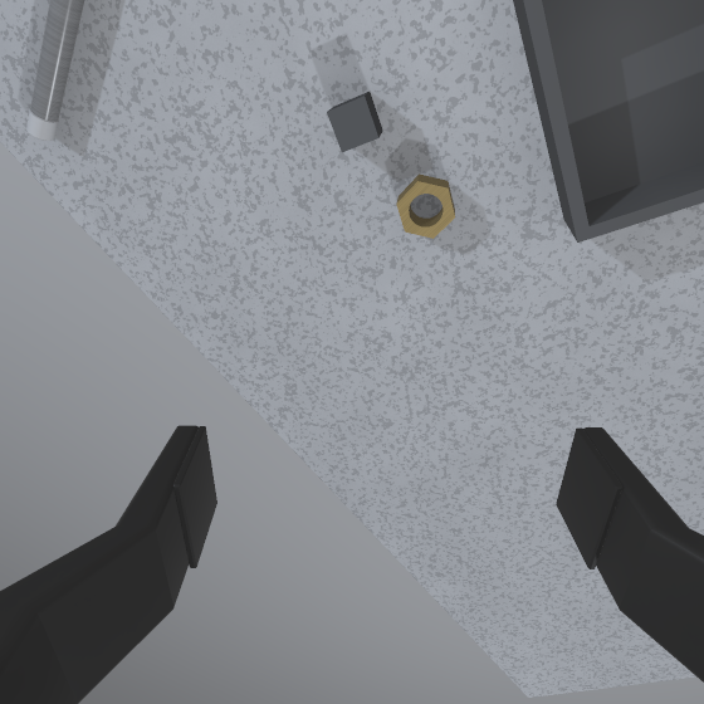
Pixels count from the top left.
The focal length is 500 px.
(1) What is the distance between the camera and the block near (355, 122)?
Solution: 10.9 inches
(2) The tray near (619, 106) is how far from the camera?
Solution: 10.6 inches
(3) Straight-line distance, the point at (412, 92) to the nut near (430, 223)?
Solution: 2.9 inches
(4) Looking at this photo, what's the depth of the marker near (53, 67)?
Solution: 11.6 inches
(5) I'd like the distance from the camera to the nut near (430, 223).
Solution: 12.4 inches
(6) Estimate the camera's range to the point at (522, 18).
Solution: 9.5 inches
(7) The point at (11, 47) is less than 6 inches from camera, true? (yes/no)
Solution: No
(8) Next: the point at (76, 440) or the point at (412, 92), which is closer to the camera?
Solution: The point at (412, 92)
